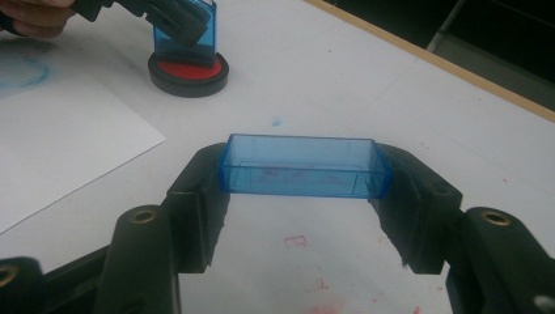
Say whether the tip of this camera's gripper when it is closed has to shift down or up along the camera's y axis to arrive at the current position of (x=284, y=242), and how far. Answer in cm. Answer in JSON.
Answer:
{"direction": "down", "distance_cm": 4.4}

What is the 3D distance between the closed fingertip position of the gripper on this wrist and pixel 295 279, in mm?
73

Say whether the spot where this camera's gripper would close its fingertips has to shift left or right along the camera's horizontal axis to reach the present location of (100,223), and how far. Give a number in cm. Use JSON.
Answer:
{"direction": "left", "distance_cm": 10.5}

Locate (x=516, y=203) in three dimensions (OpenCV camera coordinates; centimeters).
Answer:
(19.5, 3.8, 23.0)

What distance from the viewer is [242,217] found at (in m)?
0.17

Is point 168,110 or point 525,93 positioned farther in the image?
point 525,93

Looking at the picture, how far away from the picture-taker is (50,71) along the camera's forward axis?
22.7cm

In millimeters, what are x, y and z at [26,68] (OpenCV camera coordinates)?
(-198, -70, 224)

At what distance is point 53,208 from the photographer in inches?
6.04

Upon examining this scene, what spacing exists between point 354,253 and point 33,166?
0.20 meters

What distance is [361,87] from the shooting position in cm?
30.7

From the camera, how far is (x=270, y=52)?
318 mm

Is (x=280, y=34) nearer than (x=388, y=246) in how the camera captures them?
No

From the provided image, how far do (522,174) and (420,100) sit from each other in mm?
117

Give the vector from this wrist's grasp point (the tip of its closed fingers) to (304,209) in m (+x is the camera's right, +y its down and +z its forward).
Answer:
(0.009, 0.028, 0.073)

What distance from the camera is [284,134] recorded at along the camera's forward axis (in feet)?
0.76

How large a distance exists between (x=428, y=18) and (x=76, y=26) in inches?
62.97

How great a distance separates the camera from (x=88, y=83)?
0.23m

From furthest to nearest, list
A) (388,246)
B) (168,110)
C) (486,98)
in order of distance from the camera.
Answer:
1. (486,98)
2. (168,110)
3. (388,246)

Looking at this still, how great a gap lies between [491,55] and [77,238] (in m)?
1.72

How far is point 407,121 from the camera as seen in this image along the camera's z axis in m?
0.28

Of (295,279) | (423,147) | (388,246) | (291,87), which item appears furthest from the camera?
(291,87)

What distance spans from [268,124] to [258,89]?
49mm

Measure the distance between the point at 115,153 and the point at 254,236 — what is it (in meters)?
0.11

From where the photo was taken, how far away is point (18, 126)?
18.5 centimetres

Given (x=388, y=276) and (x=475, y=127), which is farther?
(x=475, y=127)

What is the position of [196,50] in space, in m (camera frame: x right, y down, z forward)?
(-0.068, -0.091, 0.242)
